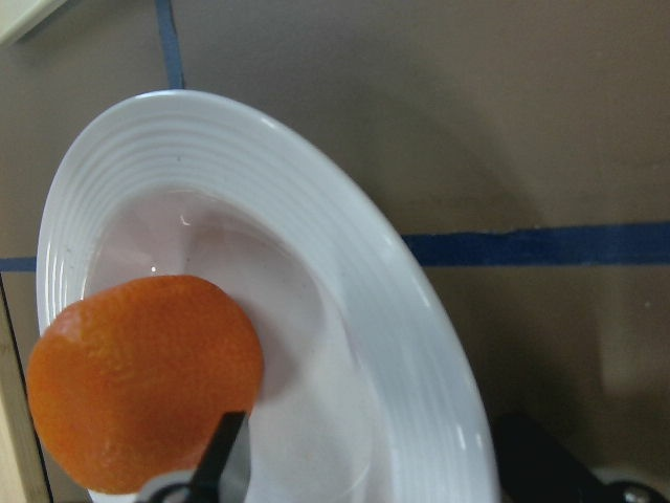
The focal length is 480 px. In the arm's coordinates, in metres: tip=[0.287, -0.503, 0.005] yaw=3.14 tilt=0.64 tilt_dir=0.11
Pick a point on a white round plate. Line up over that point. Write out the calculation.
White round plate: pixel (186, 182)
Spot straight below the gripper: (374, 430)
Gap right in the picture ≈ -0.056 m
Gap up in the picture ≈ 0.082 m
Picture right, in the arm's axes = (cos(yaw), sin(yaw)) = (cos(3.14), sin(3.14)) = (-1.000, 0.002)
Picture up, in the arm's axes = (-sin(yaw), cos(yaw)) = (-0.002, -1.000)
Move = gap right · picture right + gap up · picture up = -0.056 · (-1.000, 0.002) + 0.082 · (-0.002, -1.000) = (0.056, -0.082) m
New position = tip + move = (0.287, -0.503) + (0.056, -0.082) = (0.343, -0.585) m
Length of the move = √(0.056² + (-0.082)²) = 0.099 m
Lined up before the move (within 0.02 m)? 0.099 ≥ 0.02, so no
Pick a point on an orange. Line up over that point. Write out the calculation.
Orange: pixel (138, 369)
Spot straight below the gripper: (374, 430)
Gap right in the picture ≈ -0.047 m
Gap up in the picture ≈ 0.029 m
Picture right, in the arm's axes = (cos(yaw), sin(yaw)) = (cos(3.14), sin(3.14)) = (-1.000, 0.002)
Picture up, in the arm's axes = (-sin(yaw), cos(yaw)) = (-0.002, -1.000)
Move = gap right · picture right + gap up · picture up = -0.047 · (-1.000, 0.002) + 0.029 · (-0.002, -1.000) = (0.047, -0.029) m
New position = tip + move = (0.287, -0.503) + (0.047, -0.029) = (0.334, -0.532) m
Length of the move = √(0.047² + (-0.029)²) = 0.055 m
Lined up before the move (within 0.02 m)? 0.055 ≥ 0.02, so no
